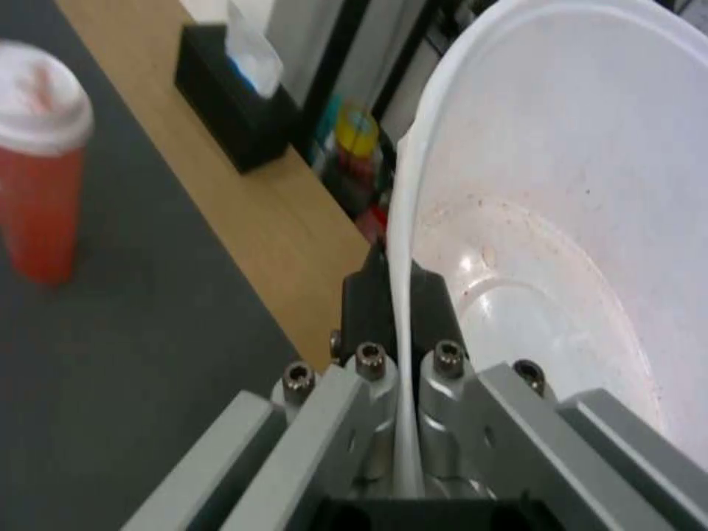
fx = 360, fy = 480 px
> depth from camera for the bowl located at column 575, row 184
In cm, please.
about 20.8 cm
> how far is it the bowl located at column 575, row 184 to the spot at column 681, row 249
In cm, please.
about 5.9 cm
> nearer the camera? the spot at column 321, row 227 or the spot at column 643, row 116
the spot at column 643, row 116
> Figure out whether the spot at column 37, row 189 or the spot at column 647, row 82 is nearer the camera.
the spot at column 647, row 82
